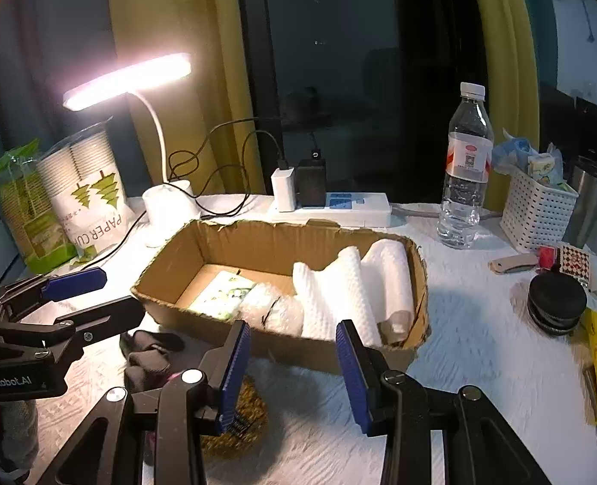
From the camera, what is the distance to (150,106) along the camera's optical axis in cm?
30.4

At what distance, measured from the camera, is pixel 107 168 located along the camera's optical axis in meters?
0.353

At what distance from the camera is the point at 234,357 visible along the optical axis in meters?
0.090

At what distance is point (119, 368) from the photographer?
0.694 ft

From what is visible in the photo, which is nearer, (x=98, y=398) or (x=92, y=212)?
(x=98, y=398)

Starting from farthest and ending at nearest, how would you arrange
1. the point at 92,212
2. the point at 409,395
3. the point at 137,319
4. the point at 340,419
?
1. the point at 92,212
2. the point at 340,419
3. the point at 137,319
4. the point at 409,395

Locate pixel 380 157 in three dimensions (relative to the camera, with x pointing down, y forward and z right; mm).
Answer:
(-274, 787, 263)

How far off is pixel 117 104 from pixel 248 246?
1.734 feet

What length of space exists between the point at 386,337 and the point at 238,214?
1.112ft

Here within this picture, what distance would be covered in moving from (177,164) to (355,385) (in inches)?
22.98

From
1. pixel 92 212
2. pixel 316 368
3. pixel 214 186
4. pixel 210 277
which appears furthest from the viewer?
pixel 214 186

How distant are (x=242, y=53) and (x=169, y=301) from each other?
20.24 inches

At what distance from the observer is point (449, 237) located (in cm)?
33.1

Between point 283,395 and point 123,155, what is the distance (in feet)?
2.186

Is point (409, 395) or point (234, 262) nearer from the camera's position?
point (409, 395)

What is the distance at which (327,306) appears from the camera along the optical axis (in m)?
0.221

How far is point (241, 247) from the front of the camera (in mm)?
312

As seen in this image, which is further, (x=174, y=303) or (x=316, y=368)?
(x=174, y=303)

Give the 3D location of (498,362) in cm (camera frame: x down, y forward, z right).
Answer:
(11.2, 18.2, 19.7)

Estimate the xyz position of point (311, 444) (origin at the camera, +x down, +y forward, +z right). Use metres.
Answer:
(0.152, 0.157, 0.011)

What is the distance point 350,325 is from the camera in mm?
112

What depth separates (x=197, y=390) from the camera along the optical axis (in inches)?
2.66

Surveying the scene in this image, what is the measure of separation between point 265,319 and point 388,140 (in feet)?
2.391
